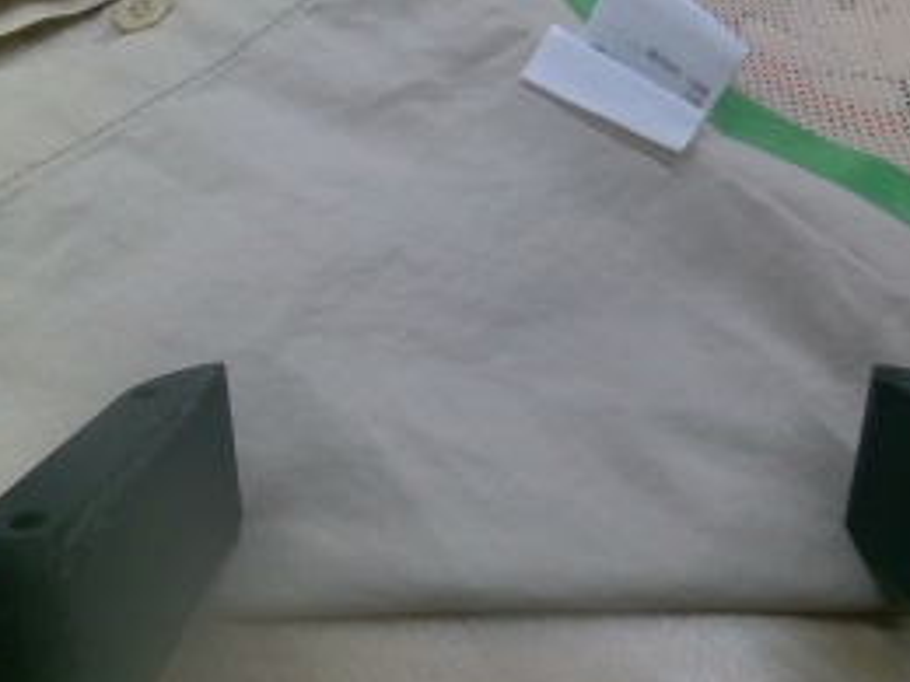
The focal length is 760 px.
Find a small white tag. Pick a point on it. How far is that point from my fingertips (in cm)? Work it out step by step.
Where the fingertips would meet: pixel (535, 403), depth ≈ 11.2 cm
Small white tag: pixel (652, 61), depth ≈ 12.2 cm
Ahead = object depth - fingertip depth = 12.2 - 11.2 = 1.0 cm
Right of the fingertips ≈ 2.0 cm
Down from the fingertips ≈ -5.5 cm
Total distance = √(ahead² + right² + down²) = √(1.0² + 2.0² + (-5.5)²) = 5.9 cm
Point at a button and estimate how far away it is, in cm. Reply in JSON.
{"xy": [145, 5], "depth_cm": 14.5}
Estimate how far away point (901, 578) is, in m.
0.078
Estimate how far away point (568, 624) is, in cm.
9.2
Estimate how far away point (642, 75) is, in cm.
12.4
